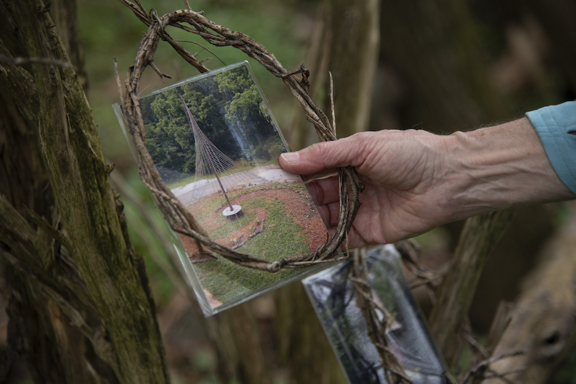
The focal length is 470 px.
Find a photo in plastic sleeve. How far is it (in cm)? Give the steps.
Position in the image: (231, 182)
Opposite edges: (194, 77), (267, 290)
Span in the image = √((267 - 194)² + (290 - 77)²) = 225 px
True span ≈ 17.3 cm
Depth = focal length × true span / span in the image = 470 × 17.3 / 225 = 36.1 cm
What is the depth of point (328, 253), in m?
0.348
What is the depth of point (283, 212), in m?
0.365
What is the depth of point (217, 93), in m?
0.367
